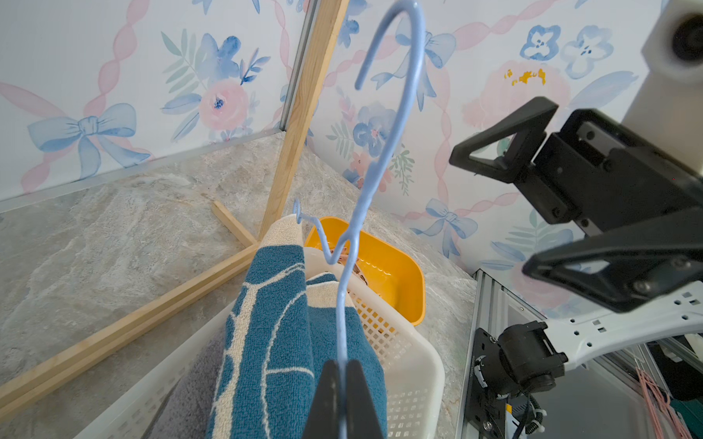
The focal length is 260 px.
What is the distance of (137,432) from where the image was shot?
0.709 feet

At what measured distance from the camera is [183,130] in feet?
1.88

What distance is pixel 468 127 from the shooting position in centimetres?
64.5

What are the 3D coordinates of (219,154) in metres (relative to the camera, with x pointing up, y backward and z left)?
(0.146, -0.628, 0.322)

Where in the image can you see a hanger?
(379, 162)

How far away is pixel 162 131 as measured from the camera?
1.741 ft

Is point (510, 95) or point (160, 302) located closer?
point (160, 302)

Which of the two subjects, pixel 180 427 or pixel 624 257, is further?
pixel 180 427

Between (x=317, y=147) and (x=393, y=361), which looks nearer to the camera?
(x=393, y=361)

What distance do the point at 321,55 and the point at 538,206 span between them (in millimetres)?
244

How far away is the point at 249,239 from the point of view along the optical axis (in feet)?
1.54

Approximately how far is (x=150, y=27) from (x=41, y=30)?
0.444 ft

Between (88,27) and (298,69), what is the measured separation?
48.5cm

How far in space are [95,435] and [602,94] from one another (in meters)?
0.83

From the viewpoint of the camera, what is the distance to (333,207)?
68.0 centimetres

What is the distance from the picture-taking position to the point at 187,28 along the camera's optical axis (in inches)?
18.34

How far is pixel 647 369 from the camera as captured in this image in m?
0.78

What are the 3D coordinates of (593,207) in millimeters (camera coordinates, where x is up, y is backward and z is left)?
(8, -189, -168)
